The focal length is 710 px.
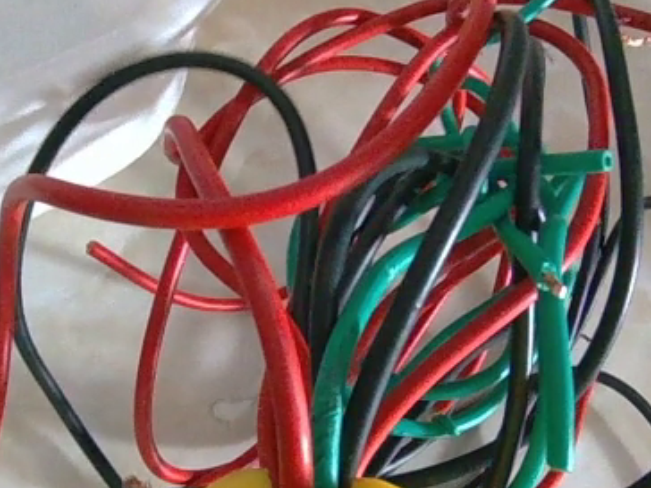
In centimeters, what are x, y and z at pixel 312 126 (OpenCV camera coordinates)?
(-0.4, -3.4, 20.7)

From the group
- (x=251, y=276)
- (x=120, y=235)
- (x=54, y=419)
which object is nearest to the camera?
(x=251, y=276)

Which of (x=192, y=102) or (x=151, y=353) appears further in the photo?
(x=192, y=102)

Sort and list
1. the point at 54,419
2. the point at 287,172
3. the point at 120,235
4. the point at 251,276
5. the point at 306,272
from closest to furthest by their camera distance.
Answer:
the point at 251,276 < the point at 306,272 < the point at 54,419 < the point at 120,235 < the point at 287,172

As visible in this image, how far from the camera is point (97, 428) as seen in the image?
0.15m

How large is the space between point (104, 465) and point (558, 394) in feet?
0.32

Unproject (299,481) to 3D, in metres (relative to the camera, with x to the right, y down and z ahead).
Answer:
(-0.003, 0.025, 0.073)

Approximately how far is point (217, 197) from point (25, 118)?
59 mm

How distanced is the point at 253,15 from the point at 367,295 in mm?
152

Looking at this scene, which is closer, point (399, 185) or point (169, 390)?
point (399, 185)

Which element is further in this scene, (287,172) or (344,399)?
(287,172)

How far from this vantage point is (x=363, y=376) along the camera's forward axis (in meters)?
0.08

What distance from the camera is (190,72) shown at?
8.04 inches

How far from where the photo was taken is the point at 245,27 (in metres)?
0.22

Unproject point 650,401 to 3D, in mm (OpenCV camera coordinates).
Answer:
(89, 43, 194)

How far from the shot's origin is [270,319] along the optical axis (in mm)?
75

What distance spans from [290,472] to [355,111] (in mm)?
154

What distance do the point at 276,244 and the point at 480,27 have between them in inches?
3.81

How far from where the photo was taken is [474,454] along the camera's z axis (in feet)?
0.47

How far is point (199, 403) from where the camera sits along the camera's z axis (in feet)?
0.54

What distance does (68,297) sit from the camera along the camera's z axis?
0.546 feet

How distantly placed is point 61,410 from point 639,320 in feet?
0.52

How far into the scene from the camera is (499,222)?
10.3 centimetres
